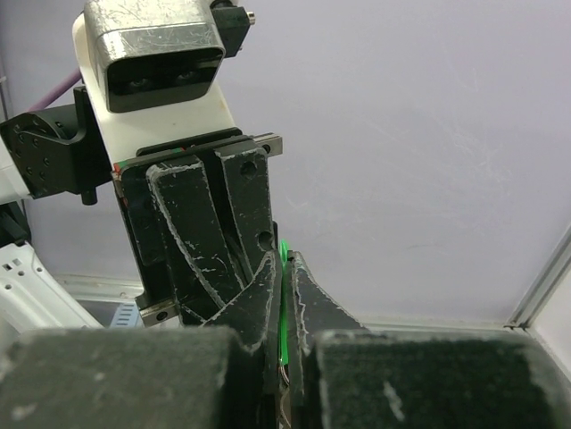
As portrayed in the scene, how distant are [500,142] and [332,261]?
359mm

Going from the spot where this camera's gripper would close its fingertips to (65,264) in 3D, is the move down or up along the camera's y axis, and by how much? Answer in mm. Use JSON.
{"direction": "down", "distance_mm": 73}

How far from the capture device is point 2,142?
0.925 feet

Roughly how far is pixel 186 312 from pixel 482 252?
28.40 inches

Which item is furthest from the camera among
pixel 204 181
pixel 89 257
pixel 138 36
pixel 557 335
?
pixel 557 335

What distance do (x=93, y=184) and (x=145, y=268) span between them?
0.350 ft

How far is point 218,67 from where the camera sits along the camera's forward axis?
0.481 ft

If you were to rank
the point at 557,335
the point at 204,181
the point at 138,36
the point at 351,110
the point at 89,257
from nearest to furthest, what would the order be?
1. the point at 138,36
2. the point at 204,181
3. the point at 351,110
4. the point at 89,257
5. the point at 557,335

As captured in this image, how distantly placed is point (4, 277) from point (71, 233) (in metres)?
0.291

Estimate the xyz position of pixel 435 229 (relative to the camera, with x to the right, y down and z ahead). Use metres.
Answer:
(0.283, 0.028, 0.722)

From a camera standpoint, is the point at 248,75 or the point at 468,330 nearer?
the point at 248,75

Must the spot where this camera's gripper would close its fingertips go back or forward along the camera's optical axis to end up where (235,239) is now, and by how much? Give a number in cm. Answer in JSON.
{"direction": "forward", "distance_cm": 2.1}

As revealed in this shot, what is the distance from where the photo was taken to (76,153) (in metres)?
0.245

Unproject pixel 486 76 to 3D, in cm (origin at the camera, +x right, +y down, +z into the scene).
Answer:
(30.7, -21.0, 58.2)

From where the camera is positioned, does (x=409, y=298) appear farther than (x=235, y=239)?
Yes

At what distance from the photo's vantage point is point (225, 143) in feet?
0.558

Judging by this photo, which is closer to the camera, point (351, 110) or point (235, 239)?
point (235, 239)

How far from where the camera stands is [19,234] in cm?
42.6

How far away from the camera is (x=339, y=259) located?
0.742 metres

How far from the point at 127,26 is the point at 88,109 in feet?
0.453

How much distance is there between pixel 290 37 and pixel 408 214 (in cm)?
36.6

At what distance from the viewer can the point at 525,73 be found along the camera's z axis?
0.584m

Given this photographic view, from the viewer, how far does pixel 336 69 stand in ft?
1.845

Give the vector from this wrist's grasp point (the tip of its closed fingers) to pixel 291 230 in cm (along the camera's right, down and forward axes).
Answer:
(1.1, 1.1, 55.1)

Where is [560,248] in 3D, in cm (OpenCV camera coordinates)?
(55.3, 6.9, 76.3)

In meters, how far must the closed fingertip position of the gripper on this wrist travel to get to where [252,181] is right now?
0.039

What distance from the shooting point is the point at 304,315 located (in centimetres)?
8.6
